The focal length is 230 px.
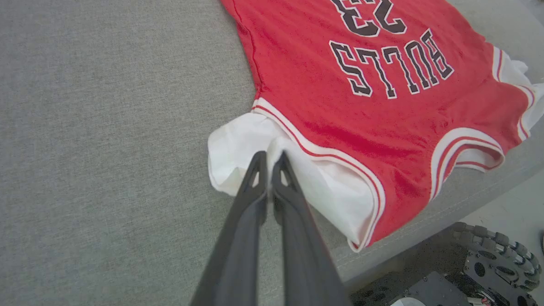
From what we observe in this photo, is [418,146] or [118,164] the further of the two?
[418,146]

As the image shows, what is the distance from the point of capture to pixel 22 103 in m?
0.154

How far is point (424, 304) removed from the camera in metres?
0.391

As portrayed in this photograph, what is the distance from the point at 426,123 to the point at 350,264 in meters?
0.157

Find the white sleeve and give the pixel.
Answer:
(235, 155)

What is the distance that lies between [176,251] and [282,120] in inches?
4.94

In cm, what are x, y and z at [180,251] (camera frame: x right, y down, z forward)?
(-6.4, 6.9, 15.6)

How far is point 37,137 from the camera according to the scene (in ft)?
0.491

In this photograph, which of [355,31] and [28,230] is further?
[355,31]

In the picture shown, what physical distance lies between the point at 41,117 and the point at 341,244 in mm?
258

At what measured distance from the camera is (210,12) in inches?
8.39

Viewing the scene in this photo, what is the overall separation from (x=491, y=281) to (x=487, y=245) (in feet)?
0.196

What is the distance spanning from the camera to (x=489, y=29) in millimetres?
326

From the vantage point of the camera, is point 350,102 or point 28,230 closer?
point 28,230

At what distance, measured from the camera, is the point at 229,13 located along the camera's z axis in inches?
8.43

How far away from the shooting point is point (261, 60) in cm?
20.1

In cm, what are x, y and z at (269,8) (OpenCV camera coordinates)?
(-0.2, -15.3, 22.8)

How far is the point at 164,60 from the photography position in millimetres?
187
